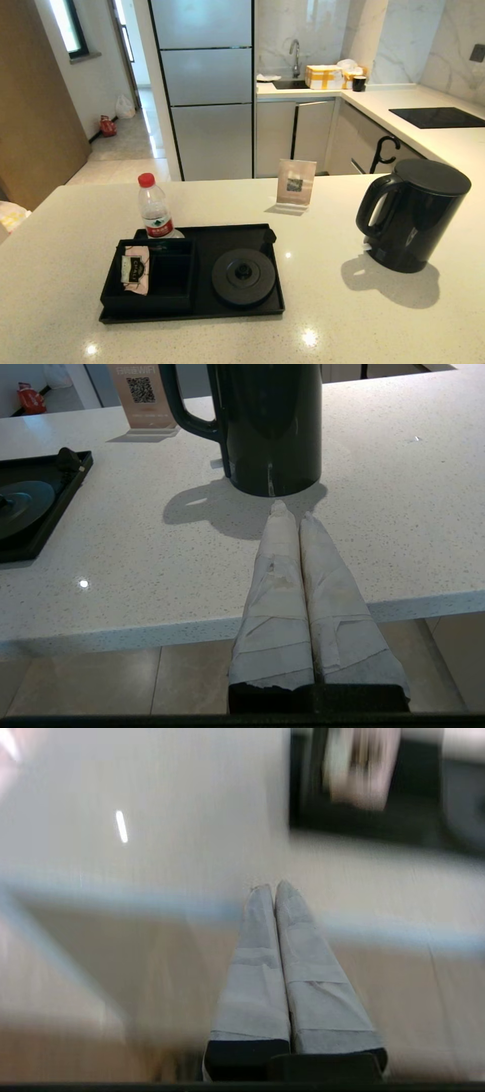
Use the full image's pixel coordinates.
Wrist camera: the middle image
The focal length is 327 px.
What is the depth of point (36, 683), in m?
1.158
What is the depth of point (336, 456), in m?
0.507
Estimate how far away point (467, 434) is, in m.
0.526
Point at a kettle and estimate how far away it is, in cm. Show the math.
Pixel: (272, 430)
Edges: (185, 430), (321, 430)
Apparent size = 321 - 185 = 136 px
True size: about 17.3 cm
Distance from the camera = focal length * true size / apparent size = 327 * 17.3 / 136 = 41.6 cm
